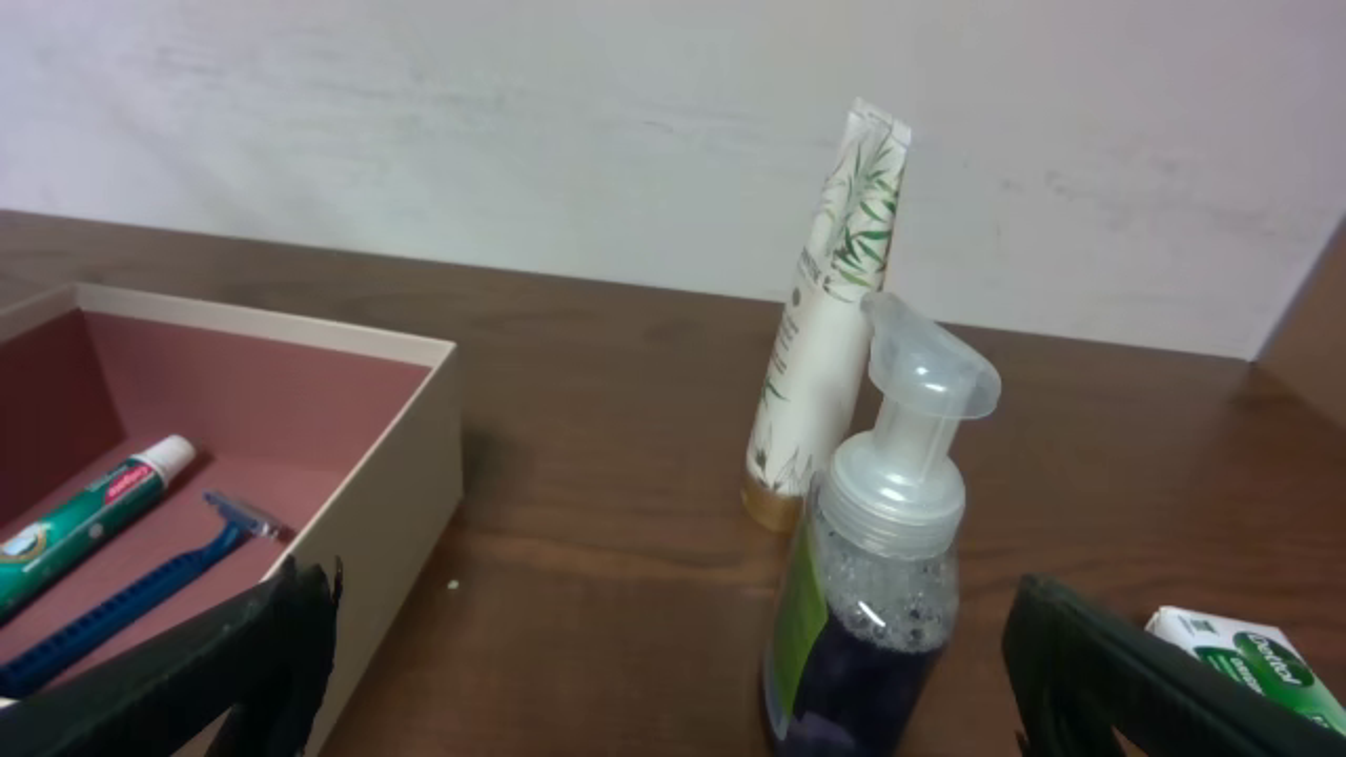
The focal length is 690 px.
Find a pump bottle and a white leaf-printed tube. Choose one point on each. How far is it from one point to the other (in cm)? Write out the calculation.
Pump bottle: pixel (867, 608), depth ≈ 19.1 cm
White leaf-printed tube: pixel (810, 387), depth ≈ 31.4 cm
Gap in the image plane ≈ 6.0 cm
Depth gap = 31.4 - 19.1 = 12.3 cm
Straight-line distance = √(gap in the image plane² + depth gap²) = √(6.0² + 12.3²) = 13.7 cm
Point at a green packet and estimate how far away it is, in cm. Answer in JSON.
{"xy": [1241, 648], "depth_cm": 28.3}
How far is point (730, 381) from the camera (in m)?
0.49
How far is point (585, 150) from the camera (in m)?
0.55
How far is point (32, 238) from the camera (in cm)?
55.7
